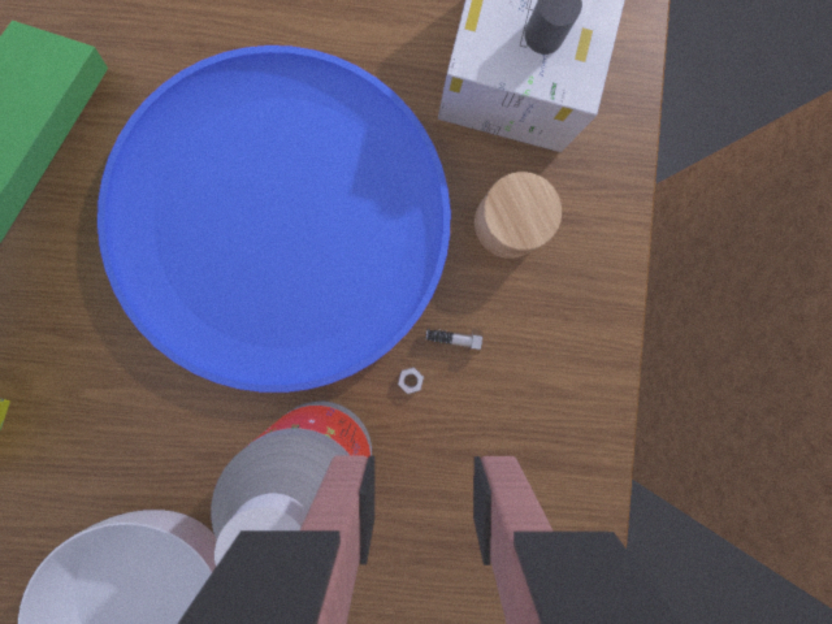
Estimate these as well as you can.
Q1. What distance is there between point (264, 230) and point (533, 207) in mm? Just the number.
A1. 151

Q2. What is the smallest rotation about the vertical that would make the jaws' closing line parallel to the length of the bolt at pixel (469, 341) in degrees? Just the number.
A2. 9

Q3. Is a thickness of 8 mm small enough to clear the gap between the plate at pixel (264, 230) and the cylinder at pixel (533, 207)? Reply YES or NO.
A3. YES

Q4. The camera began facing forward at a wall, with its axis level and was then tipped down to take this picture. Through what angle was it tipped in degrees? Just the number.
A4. 87

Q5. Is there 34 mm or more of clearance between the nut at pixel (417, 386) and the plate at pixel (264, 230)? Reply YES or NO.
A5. NO

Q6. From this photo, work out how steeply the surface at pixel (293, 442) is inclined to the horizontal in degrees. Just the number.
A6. 56

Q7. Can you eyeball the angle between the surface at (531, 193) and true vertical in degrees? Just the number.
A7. 90

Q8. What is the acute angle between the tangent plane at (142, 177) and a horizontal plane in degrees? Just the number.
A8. 20

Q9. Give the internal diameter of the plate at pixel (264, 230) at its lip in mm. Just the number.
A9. 183

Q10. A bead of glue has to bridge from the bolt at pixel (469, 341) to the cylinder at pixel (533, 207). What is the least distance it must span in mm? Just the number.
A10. 45

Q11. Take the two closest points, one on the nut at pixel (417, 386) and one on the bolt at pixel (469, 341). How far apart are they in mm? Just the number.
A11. 17

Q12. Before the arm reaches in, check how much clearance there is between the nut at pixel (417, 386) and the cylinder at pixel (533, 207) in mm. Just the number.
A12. 81

